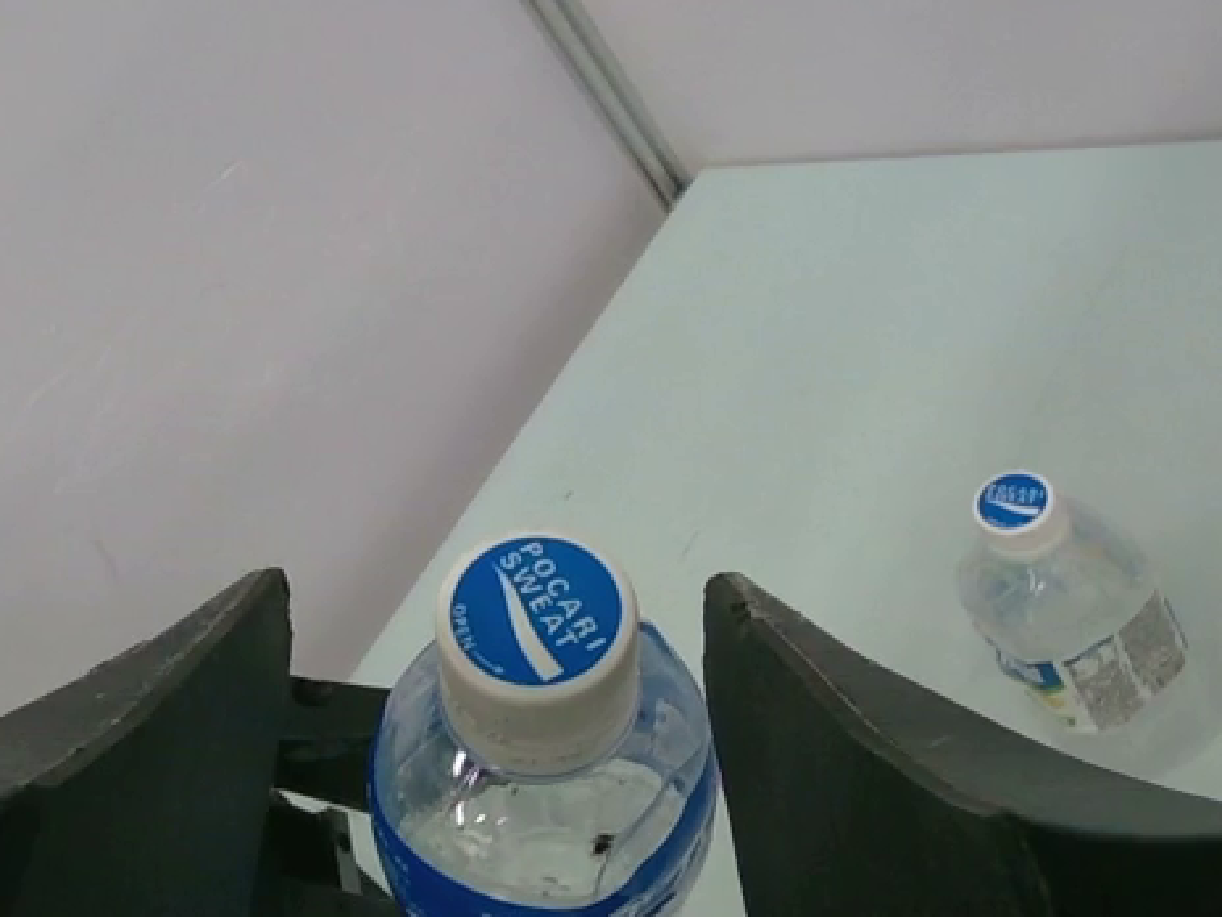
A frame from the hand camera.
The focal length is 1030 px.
Does the small bottle at pixel x=1065, y=604 miss out on being the less distant of it and the large bottle at pixel x=546, y=776 from the lens?
=> yes
If claim one is that the small bottle at pixel x=1065, y=604 is narrower than the white cap at pixel x=533, y=607 and claim two is that the small bottle at pixel x=1065, y=604 is wider than the white cap at pixel x=533, y=607, which is mistaken, claim two or claim one?
=> claim one
Is it false that the small bottle at pixel x=1065, y=604 is bigger than the white cap at pixel x=533, y=607 in real life?
=> no
If a radar at the camera scanned the scene, which of the large bottle at pixel x=546, y=776 or the small bottle at pixel x=1065, y=604 would give the longer echo delay?
=> the small bottle
A bar sliding in from the right side of the image would reach which one last, the white cap at pixel x=533, y=607 or the small bottle at pixel x=1065, y=604?
=> the white cap
Which side of the small bottle at pixel x=1065, y=604 would you tap to send it toward the middle of the picture, left or right?
=> right
